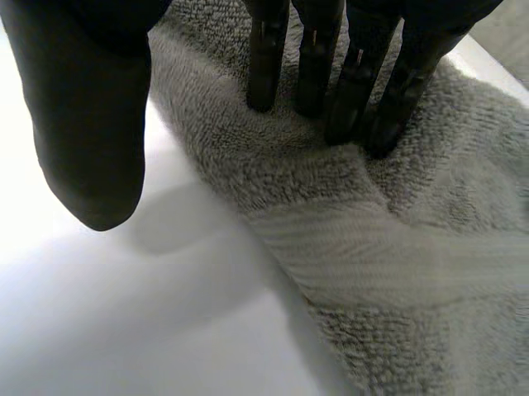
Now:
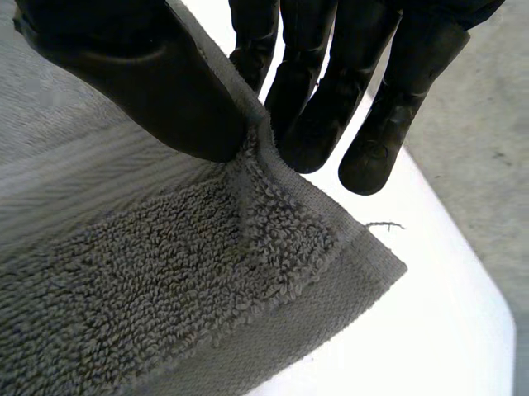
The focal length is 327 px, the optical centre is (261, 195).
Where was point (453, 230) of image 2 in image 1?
out of view
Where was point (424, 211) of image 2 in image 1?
out of view
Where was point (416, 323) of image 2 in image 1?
out of view
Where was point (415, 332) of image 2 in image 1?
out of view
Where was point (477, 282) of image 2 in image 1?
out of view
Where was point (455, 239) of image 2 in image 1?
out of view
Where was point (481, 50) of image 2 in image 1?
out of view
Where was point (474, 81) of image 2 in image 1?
out of view
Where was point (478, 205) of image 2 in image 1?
out of view
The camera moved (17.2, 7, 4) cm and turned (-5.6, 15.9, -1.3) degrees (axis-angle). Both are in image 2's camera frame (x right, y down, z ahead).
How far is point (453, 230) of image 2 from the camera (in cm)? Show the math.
In image 1: out of view, so can't triangulate
Depth ≈ 52.3 cm
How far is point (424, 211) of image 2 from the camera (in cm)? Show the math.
In image 1: out of view, so can't triangulate
Depth ≈ 47.5 cm
